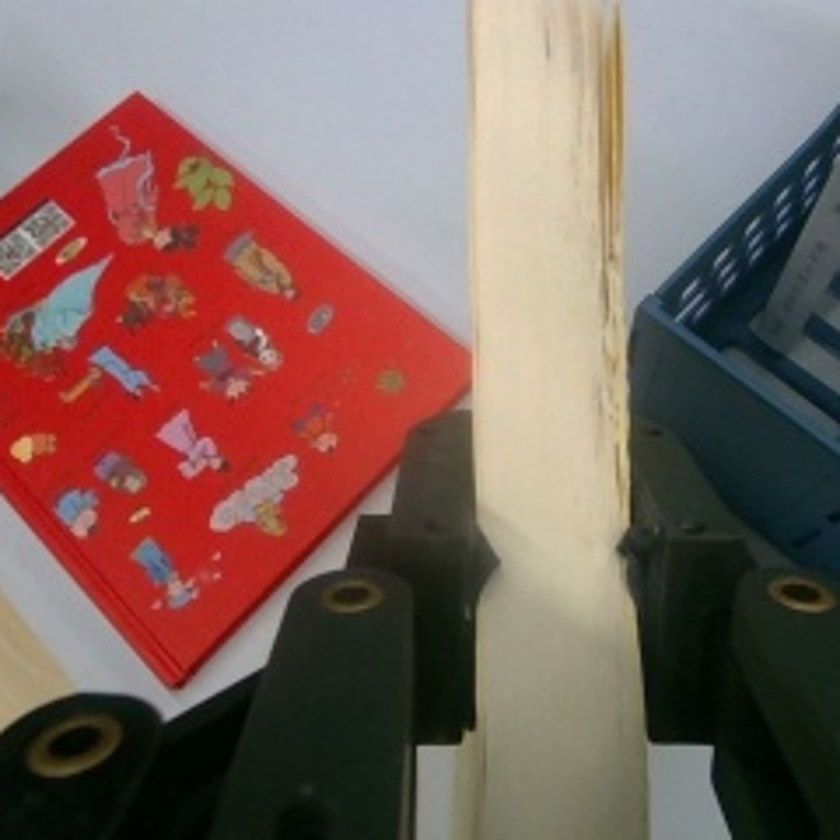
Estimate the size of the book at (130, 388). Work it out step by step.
Actual size ≈ 17.4 cm
Endpoints: (12, 507), (299, 220)
Size in pixels = sqrt((299 - 12)^2 + (507 - 220)^2) = 406 px
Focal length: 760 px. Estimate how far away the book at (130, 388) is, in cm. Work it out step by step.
Depth = focal length * actual size / size in pixels = 760 * 17.4 / 406 = 32.6 cm
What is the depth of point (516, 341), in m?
0.084
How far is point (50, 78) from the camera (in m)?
0.416
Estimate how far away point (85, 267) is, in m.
0.352
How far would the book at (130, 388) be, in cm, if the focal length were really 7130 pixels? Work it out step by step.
Depth = focal length * actual size / size in pixels = 7130 * 17.4 / 406 = 305.6 cm
